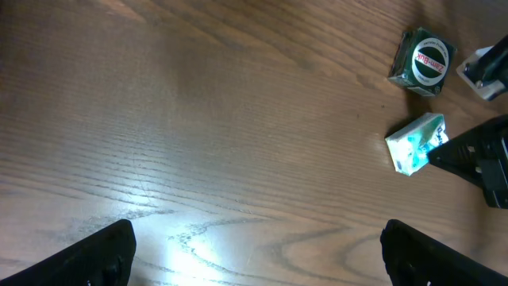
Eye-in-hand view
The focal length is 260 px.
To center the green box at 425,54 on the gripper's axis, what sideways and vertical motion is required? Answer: right: 204 millimetres, up: 34 millimetres
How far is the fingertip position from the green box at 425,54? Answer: 326 millimetres
